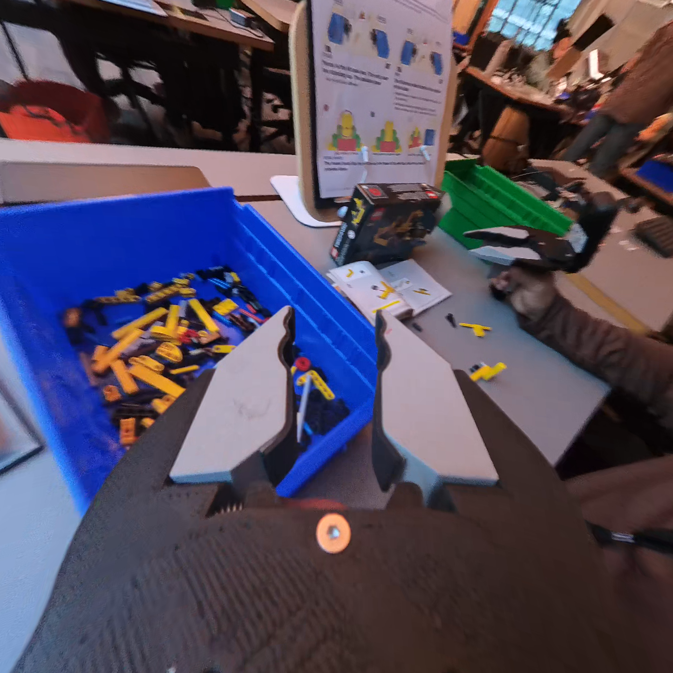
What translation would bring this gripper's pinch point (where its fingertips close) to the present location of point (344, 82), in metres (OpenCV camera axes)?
(0.011, -0.310, 0.209)

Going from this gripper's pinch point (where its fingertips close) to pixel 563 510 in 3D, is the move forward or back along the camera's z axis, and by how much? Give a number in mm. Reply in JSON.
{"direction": "back", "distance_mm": 95}

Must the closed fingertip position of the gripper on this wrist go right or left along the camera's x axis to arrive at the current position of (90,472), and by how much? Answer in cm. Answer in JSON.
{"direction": "left", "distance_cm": 13.0}

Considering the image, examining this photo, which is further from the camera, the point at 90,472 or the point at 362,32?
the point at 362,32

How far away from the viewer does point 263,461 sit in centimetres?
6.7

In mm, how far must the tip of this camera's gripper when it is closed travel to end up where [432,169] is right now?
524

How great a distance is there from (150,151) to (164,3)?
4.221 ft

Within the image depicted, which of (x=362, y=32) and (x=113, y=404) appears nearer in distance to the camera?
(x=113, y=404)

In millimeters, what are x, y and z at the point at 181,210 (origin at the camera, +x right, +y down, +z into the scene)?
(-164, -133, 298)

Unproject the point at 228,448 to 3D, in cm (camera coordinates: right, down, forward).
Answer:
(-2.6, 2.7, 6.8)

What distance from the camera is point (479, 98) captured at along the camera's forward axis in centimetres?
274.7

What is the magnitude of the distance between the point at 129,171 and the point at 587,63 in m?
4.655

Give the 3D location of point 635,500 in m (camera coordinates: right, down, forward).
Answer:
(0.316, 0.173, 0.299)

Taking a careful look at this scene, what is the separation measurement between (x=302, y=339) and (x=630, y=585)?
1.207ft

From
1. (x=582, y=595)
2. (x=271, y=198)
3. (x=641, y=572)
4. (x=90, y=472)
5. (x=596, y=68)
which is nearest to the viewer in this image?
(x=582, y=595)

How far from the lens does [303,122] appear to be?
0.350m

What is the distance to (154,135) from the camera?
1.816 metres

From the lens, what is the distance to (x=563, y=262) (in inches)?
16.89

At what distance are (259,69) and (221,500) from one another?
230.3 centimetres

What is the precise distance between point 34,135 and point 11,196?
142.9 centimetres

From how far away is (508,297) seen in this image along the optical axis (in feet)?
1.830

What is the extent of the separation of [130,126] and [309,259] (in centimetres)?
223.5

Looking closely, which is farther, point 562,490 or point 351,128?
point 351,128

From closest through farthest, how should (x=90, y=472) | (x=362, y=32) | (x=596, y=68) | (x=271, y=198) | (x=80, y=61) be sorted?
(x=90, y=472)
(x=362, y=32)
(x=271, y=198)
(x=80, y=61)
(x=596, y=68)

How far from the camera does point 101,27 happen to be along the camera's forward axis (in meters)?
1.084

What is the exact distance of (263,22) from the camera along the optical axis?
135.5cm

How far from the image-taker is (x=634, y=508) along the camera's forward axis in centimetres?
29.1
